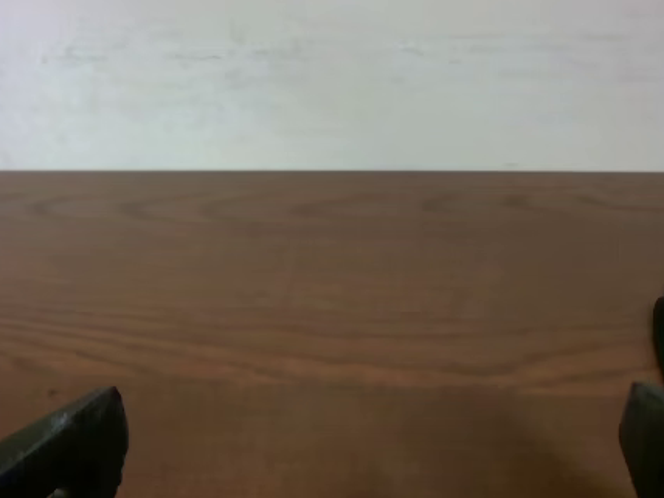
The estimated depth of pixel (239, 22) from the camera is 53.6 cm.
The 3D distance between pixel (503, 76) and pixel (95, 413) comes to 52.4 cm.
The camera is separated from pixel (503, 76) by 51.5 cm.
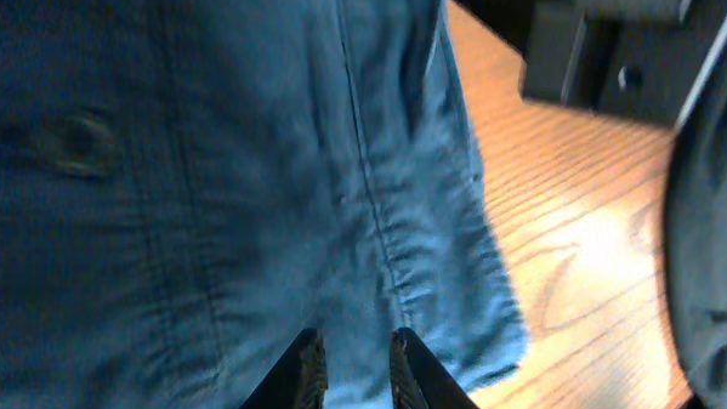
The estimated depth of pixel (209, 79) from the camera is 13.2 cm.
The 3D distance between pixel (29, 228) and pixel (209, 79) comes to 7.1 cm.
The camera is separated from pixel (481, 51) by 18.1 cm.
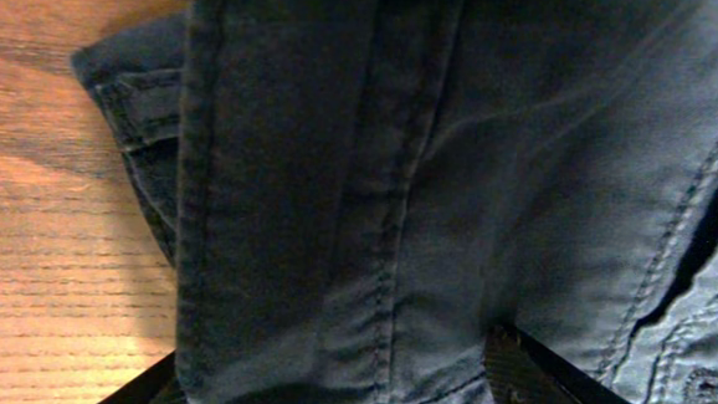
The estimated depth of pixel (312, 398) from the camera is 9.0 cm.
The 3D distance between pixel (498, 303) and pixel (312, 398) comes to 4.7 cm.
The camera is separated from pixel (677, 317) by 8.7 cm.
